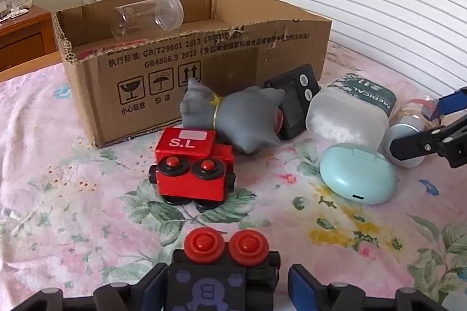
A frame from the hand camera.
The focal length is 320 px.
the red toy train, width
Answer: Something like 4.9 cm.
How far is the black timer seen at [300, 86] away from the cardboard box seen at [237, 38]?
Answer: roughly 6.9 cm
Can you tell me whether the grey rubber toy seen at [244, 116] or the red toy train is closer to the camera?
Answer: The red toy train, by the look of it.
Find which of the floral bedsheet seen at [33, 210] and the cardboard box lies farther from the camera.
Answer: The cardboard box sits farther back.
